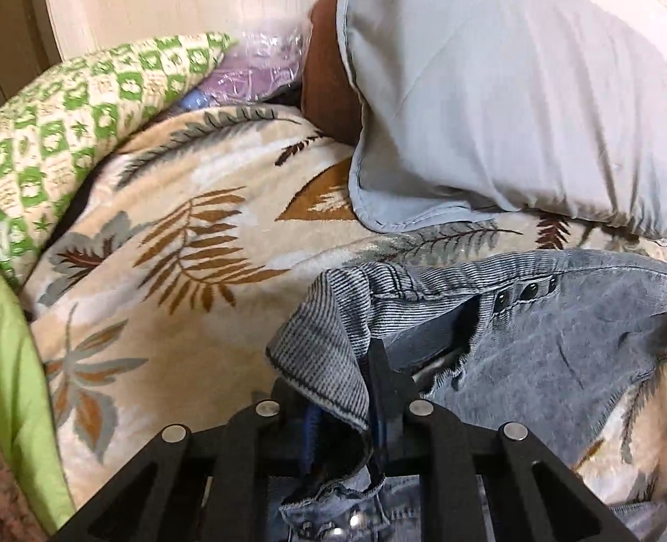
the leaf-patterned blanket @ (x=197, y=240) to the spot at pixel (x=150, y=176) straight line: 12.2 centimeters
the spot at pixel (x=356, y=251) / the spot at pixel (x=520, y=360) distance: 17.7 centimeters
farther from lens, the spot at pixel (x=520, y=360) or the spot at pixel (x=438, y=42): The spot at pixel (x=438, y=42)
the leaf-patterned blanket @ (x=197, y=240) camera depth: 29.1 centimeters
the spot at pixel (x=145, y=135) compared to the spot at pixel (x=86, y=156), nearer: The spot at pixel (x=86, y=156)
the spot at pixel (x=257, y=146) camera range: 35.3 centimeters
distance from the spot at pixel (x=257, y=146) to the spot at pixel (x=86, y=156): 21.3 centimeters
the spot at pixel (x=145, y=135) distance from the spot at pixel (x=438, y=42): 36.6 centimeters
